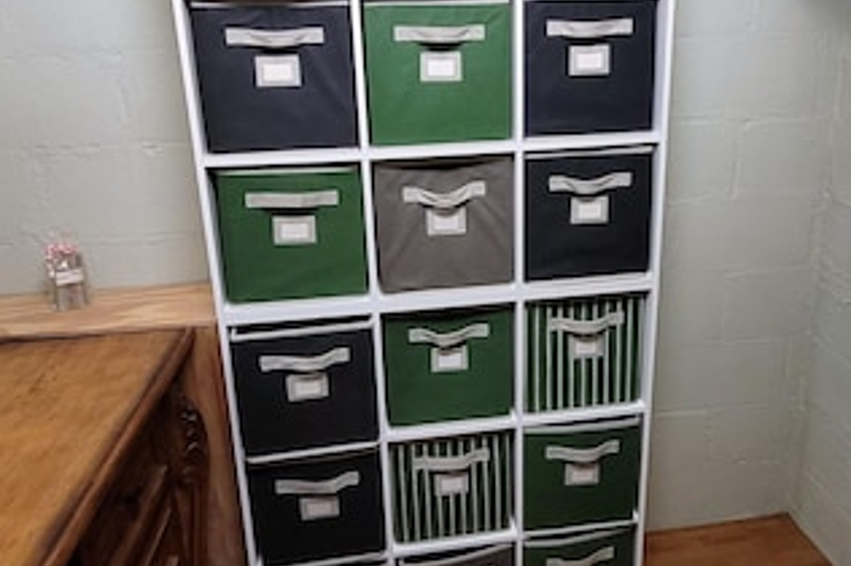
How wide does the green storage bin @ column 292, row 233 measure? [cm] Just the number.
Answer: 25.2
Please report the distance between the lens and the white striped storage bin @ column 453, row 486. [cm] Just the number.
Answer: 163.2
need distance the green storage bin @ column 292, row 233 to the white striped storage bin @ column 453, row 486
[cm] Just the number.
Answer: 62.8
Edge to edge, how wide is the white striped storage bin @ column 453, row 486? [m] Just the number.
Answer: 0.252
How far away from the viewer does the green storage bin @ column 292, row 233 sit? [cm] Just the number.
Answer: 143.1
